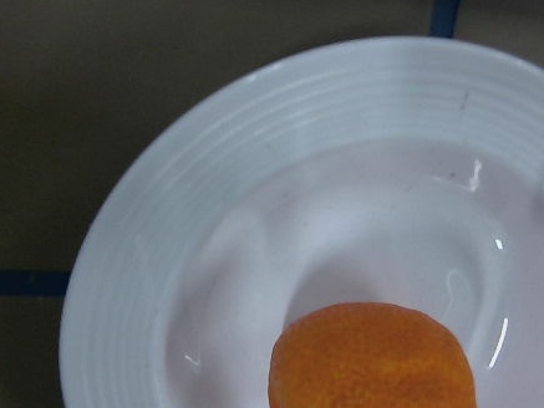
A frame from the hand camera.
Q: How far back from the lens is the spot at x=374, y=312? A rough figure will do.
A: That's 22 cm.
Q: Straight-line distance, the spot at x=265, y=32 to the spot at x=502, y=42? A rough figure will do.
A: It comes to 10 cm.
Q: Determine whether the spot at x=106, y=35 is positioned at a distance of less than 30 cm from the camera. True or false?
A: true
